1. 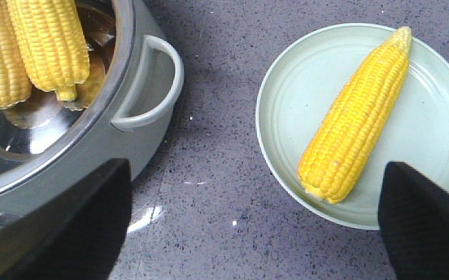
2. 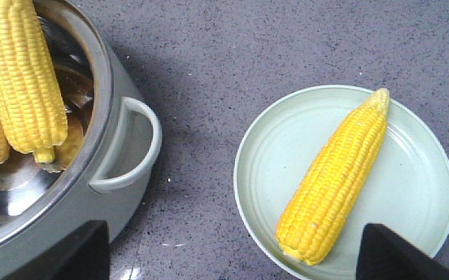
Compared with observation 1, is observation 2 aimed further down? no
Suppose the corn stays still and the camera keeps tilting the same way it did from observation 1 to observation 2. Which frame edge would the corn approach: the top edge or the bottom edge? the bottom edge
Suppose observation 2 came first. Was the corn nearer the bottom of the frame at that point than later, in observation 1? yes
